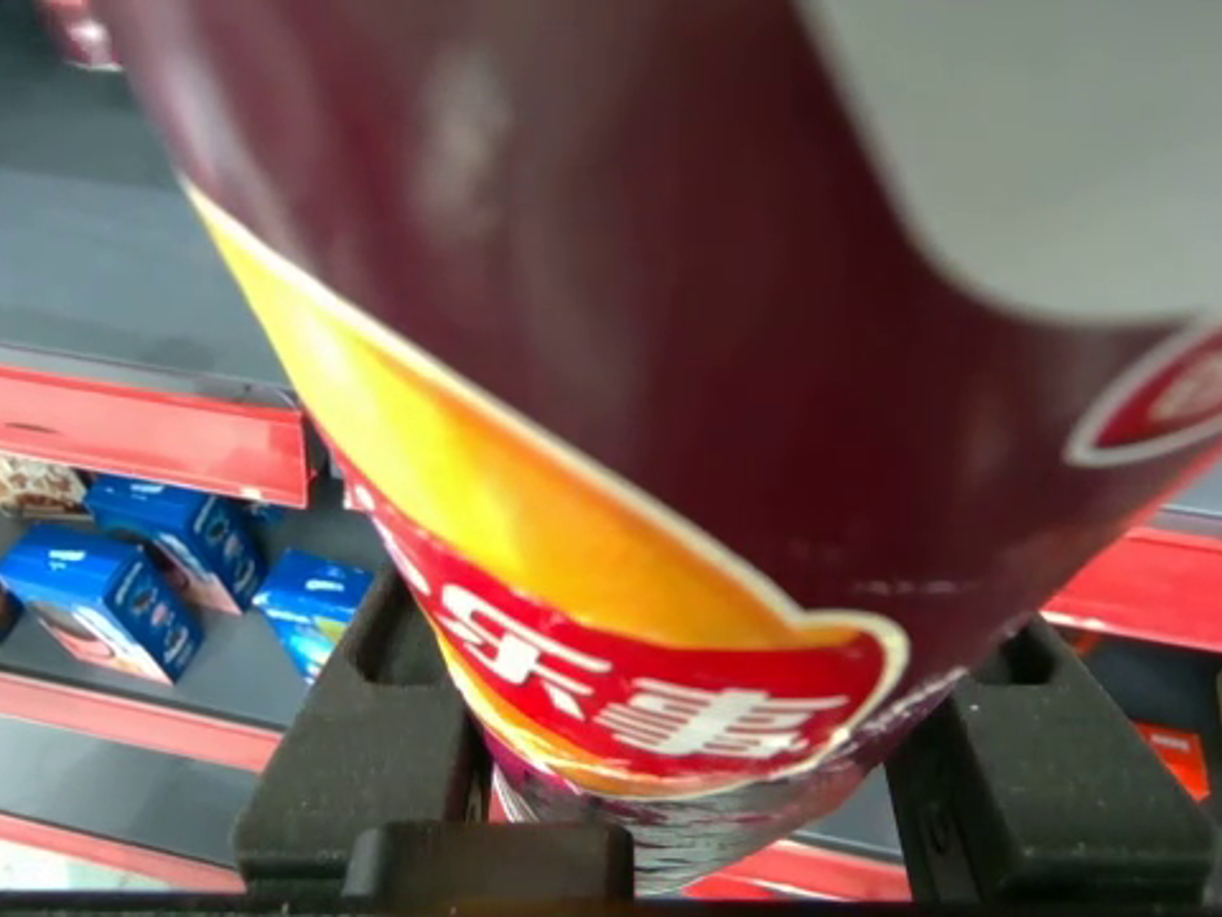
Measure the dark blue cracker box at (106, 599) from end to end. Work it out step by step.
Real size ≈ 15.9 cm
Endpoints: (33, 526), (179, 672)
Apparent size = √((179 − 33)² + (672 − 526)²) = 206 px
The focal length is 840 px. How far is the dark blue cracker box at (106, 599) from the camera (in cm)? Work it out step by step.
Depth = focal length × real size ÷ apparent size = 840 × 15.9 ÷ 206 = 64.8 cm
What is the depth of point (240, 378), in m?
0.341
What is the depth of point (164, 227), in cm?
40.5
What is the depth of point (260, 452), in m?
0.339
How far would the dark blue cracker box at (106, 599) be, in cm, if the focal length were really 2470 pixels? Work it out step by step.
Depth = focal length × real size ÷ apparent size = 2470 × 15.9 ÷ 206 = 190.6 cm
